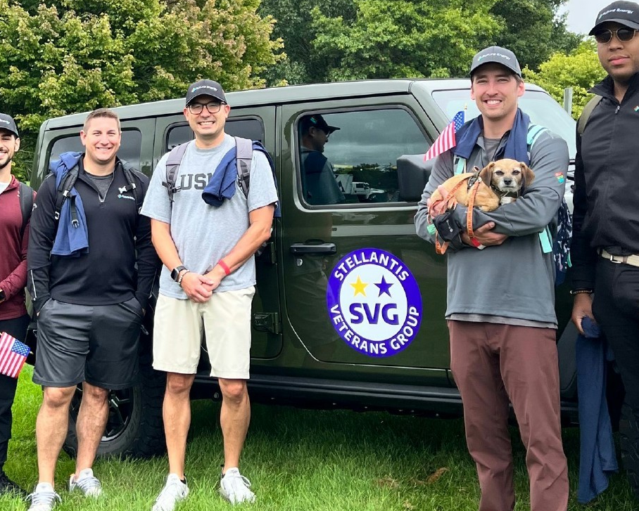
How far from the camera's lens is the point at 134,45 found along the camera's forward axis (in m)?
18.1

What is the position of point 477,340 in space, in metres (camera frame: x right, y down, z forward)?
(0.60, 0.33, 3.02)

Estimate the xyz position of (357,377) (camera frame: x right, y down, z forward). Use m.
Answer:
(0.18, 0.59, 3.74)

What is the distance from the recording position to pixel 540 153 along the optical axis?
9.64ft

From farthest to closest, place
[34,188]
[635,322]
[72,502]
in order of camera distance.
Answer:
[34,188] > [72,502] > [635,322]

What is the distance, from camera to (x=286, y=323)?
12.8 ft

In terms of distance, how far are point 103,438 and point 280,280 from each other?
5.11 ft

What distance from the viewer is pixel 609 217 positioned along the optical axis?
2.76 meters

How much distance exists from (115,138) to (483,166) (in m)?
1.87

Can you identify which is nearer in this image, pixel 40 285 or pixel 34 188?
pixel 40 285

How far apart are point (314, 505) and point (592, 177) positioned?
1.97 m

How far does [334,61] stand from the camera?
35119mm

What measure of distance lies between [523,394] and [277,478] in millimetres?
1605

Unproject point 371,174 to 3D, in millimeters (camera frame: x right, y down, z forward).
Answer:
(248, -393, 3763)

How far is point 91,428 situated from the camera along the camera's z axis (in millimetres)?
3979

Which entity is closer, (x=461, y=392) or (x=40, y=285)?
(x=461, y=392)

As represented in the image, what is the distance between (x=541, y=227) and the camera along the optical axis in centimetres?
283

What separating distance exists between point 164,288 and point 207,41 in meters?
16.8

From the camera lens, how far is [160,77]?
60.0 ft

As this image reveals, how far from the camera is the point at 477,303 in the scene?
117 inches

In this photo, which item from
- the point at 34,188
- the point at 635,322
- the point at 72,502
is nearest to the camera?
the point at 635,322

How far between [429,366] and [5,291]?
2113 mm

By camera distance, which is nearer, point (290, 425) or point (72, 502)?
point (72, 502)
